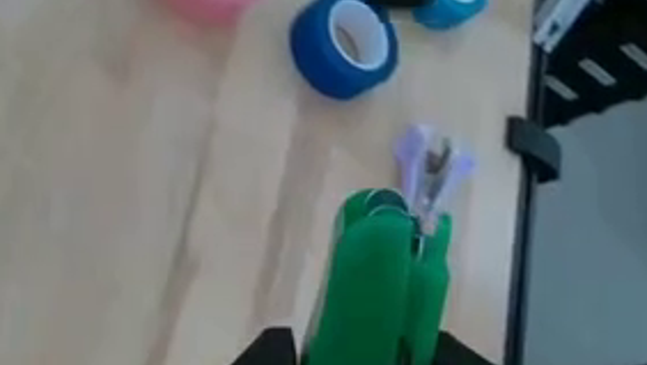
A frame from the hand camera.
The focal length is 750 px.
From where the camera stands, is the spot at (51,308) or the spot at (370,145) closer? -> The spot at (51,308)
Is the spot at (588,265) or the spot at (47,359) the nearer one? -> The spot at (47,359)
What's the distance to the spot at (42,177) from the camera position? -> Approximately 316 mm
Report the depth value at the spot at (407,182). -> Approximately 447 mm
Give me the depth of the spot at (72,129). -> Approximately 330 mm
